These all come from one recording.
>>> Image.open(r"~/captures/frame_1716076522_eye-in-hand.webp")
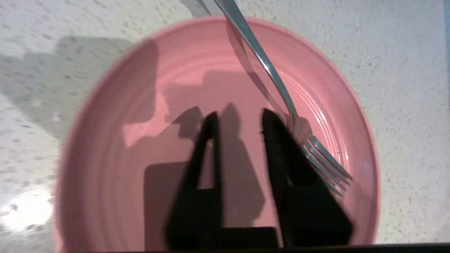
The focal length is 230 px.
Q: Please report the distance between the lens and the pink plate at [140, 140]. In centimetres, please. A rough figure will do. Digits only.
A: 13
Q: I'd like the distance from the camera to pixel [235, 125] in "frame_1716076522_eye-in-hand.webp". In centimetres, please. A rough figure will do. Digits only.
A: 15
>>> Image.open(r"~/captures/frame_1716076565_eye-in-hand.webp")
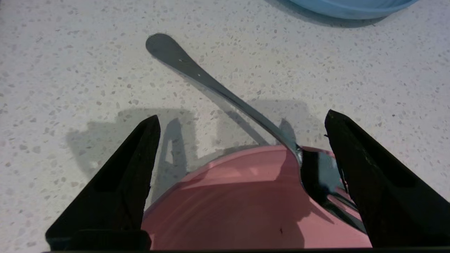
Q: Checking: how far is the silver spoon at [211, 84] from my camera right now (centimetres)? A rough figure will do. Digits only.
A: 16
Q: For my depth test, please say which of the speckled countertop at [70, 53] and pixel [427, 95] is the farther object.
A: pixel [427, 95]
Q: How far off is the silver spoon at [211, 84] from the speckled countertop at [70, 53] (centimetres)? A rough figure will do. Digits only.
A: 10
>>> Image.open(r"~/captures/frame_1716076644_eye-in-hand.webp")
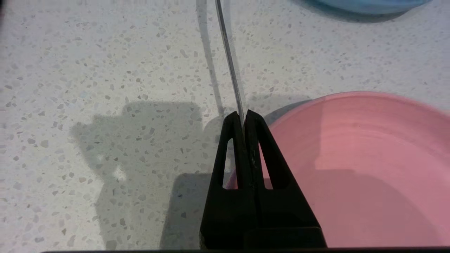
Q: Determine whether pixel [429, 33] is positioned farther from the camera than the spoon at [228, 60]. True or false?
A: true
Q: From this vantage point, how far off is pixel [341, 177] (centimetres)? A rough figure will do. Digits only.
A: 14
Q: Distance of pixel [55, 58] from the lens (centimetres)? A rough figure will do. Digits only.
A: 15
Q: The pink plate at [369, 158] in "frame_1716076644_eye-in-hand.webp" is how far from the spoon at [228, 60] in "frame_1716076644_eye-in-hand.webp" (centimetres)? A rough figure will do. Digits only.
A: 12
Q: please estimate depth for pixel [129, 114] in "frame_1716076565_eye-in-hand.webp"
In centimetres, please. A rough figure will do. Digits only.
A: 15
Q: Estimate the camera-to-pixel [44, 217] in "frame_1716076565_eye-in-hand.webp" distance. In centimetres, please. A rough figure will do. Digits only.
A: 12
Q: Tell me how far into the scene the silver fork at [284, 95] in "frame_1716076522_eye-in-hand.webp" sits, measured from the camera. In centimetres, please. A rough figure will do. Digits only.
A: 16
